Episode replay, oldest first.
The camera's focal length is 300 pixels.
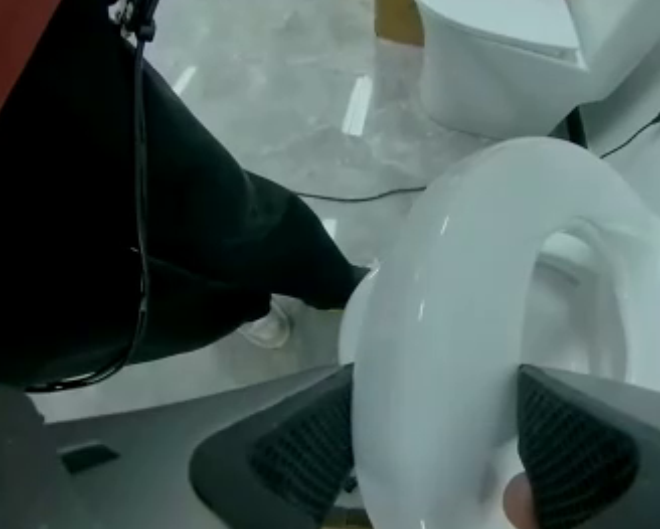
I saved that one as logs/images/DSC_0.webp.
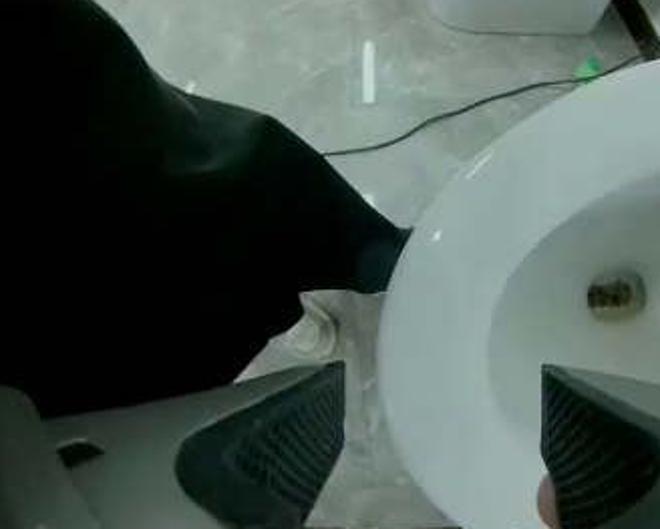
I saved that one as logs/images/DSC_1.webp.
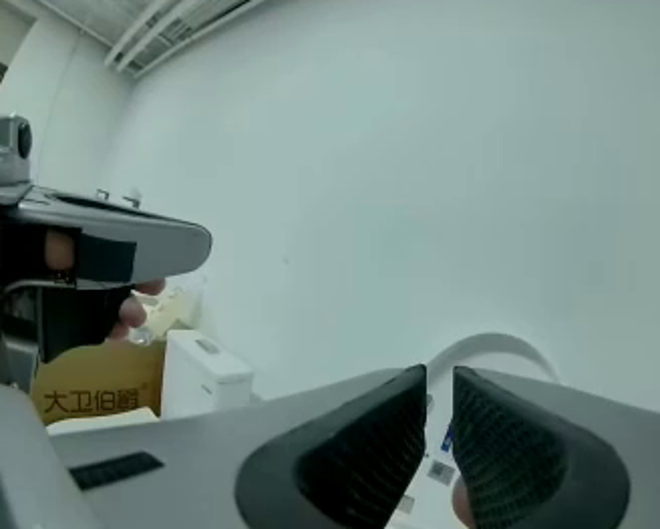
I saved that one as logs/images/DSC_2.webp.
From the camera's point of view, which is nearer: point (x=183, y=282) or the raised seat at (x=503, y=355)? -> The raised seat at (x=503, y=355) is nearer the lens.
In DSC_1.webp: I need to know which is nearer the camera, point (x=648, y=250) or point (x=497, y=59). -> point (x=648, y=250)
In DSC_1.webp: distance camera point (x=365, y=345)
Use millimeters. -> About 574 millimeters.
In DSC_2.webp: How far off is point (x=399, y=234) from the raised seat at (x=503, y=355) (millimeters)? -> I get 391 millimeters.
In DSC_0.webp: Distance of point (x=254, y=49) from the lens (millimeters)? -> 1073 millimeters, roughly.
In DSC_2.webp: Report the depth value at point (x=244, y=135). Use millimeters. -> The camera is 1351 millimeters from point (x=244, y=135).
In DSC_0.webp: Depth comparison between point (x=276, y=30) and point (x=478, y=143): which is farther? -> Probably point (x=276, y=30).
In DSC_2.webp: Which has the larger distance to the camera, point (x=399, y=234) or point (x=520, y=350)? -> My answer is point (x=399, y=234).
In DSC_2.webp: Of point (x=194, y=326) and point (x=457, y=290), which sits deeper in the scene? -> Point (x=194, y=326), by depth.
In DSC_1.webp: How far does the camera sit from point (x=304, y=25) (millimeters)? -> Estimated at 745 millimeters.
